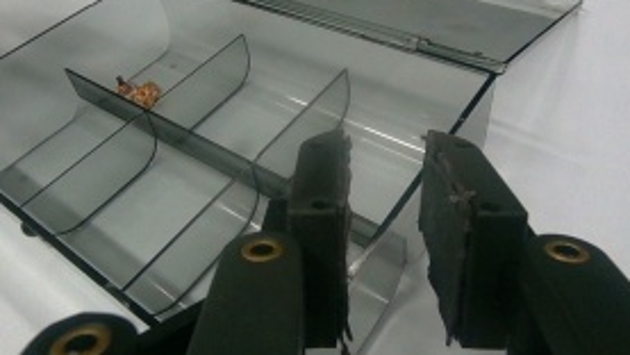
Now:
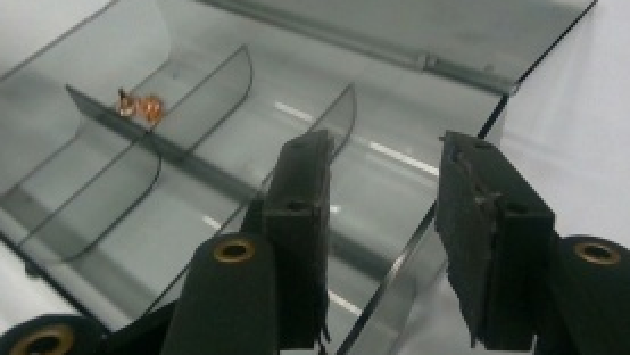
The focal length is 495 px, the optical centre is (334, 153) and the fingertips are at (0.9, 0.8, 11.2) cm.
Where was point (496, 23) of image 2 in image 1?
[485, 21]
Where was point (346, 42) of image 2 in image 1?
[341, 27]
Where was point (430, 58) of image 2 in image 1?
[422, 41]
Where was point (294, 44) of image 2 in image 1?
[291, 34]
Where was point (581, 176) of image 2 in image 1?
[563, 160]
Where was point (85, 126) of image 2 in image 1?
[82, 108]
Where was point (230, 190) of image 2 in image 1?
[226, 167]
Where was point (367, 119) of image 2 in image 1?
[360, 105]
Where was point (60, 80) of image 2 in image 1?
[59, 63]
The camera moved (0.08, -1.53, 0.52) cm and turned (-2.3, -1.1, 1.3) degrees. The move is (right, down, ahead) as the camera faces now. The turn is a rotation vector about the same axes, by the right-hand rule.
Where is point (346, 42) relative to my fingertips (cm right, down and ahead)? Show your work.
Same point in image 1: (341, 27)
Lens distortion: small
Corrected for the turn = (341, 27) rotated by (2.3, 1.1, -1.3) degrees = (348, 5)
Shift in y = 5 - 42 = -37 px
Pixels from centre = 5 - 153 = -148 px
Depth = (focal length · move down - pixels from centre · move ahead) / shift = (495 · (-1.53) - (-148) · 0.52) / (-37) = (-757.35 - (-76.96)) / (-37) = -680.39 / (-37) = 18.4 cm
Right of the camera = (x - centre x) · depth / focal length = (346 - 334) · 18.4 / 495 = 0.4 cm
Down from the camera = (y - centre y) · depth / focal length = (42 - 153) · 18.4 / 495 = -4.1 cm
From the fingertips = (right, down, depth) - fingertips = (0.4, -4.1, 18.4) - (0.9, 0.8, 11.2) = (-0.5, -4.9, 7.2) cm
Would closing now pinch that exact spot? no
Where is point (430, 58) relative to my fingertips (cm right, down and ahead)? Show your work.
Same point in image 1: (422, 41)
Lens distortion: small
Corrected for the turn = (422, 41) rotated by (2.3, 1.1, -1.3) degrees = (430, 17)
Shift in y = 17 - 58 = -41 px
Pixels from centre = 17 - 153 = -136 px
Depth = (focal length · move down - pixels from centre · move ahead) / shift = (495 · (-1.53) - (-136) · 0.52) / (-41) = (-757.35 - (-70.72)) / (-41) = -686.63 / (-41) = 16.7 cm
Right of the camera = (x - centre x) · depth / focal length = (430 - 334) · 16.7 / 495 = 3.2 cm
Down from the camera = (y - centre y) · depth / focal length = (58 - 153) · 16.7 / 495 = -3.2 cm
From the fingertips = (right, down, depth) - fingertips = (3.2, -3.2, 16.7) - (0.9, 0.8, 11.2) = (2.3, -4.0, 5.5) cm
Would closing now pinch that exact spot? no
